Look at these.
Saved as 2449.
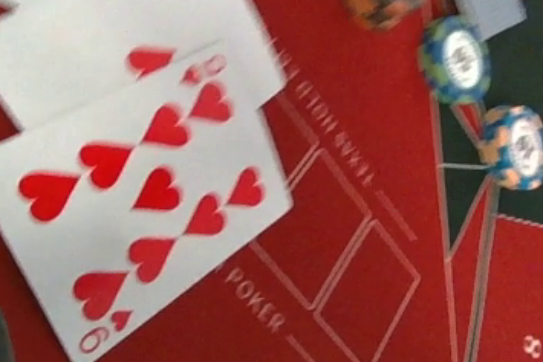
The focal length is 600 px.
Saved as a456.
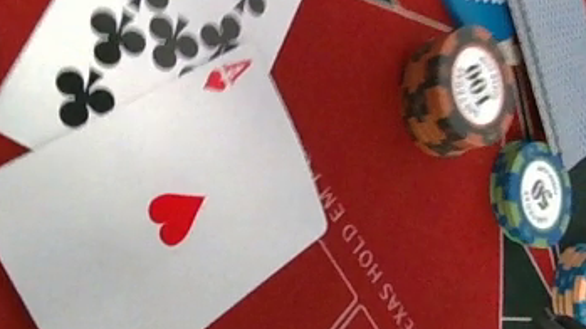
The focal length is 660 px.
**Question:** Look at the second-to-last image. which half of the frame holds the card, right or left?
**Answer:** left

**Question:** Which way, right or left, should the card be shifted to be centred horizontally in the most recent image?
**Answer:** right

